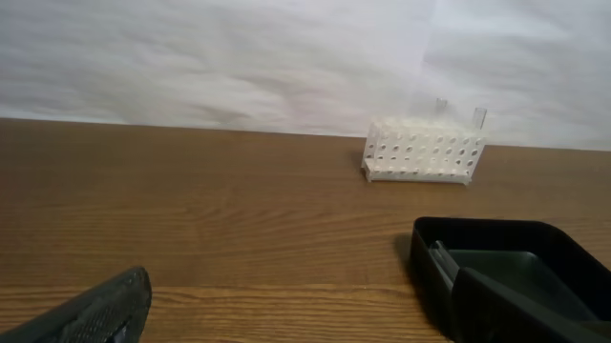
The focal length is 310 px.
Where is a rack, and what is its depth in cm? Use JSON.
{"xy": [422, 151], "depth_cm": 48.4}
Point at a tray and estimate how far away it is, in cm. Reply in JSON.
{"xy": [506, 262], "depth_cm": 36.4}
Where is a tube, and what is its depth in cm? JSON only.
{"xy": [479, 117], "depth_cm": 65.8}
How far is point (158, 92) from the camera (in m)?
0.589
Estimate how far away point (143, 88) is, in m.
0.582
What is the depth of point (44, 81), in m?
0.565
